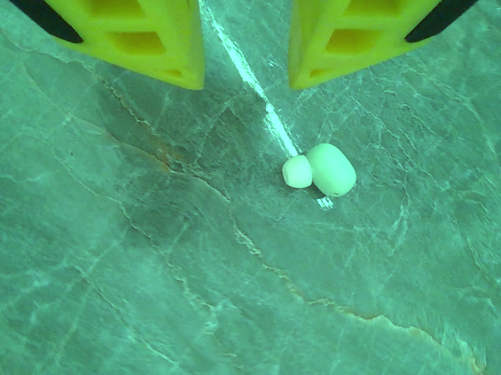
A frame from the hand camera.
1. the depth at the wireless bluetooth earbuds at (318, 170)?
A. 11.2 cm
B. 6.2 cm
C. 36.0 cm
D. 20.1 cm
A
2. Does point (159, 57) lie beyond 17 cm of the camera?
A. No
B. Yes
A
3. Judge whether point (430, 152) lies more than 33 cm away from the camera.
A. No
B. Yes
A
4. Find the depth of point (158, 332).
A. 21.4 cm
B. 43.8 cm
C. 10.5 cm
C
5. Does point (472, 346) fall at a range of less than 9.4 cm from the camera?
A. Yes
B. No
B
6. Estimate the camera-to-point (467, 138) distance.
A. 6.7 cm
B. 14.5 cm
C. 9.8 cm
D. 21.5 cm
B
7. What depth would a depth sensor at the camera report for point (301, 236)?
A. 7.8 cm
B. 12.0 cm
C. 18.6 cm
B
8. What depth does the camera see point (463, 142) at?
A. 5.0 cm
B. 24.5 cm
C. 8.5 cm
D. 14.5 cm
D
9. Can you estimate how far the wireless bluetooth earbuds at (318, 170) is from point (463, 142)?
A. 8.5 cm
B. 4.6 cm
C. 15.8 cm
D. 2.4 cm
A
